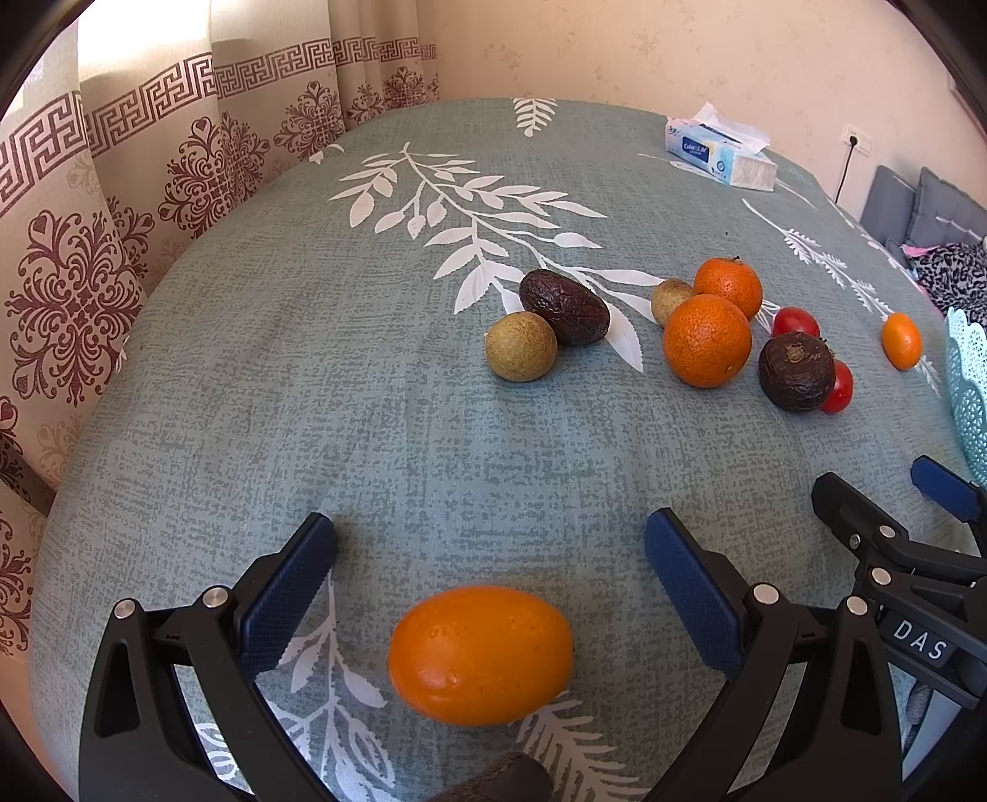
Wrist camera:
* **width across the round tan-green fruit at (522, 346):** 26 mm
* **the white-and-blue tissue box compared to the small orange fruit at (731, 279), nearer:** The small orange fruit
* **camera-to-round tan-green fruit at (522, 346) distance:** 130 mm
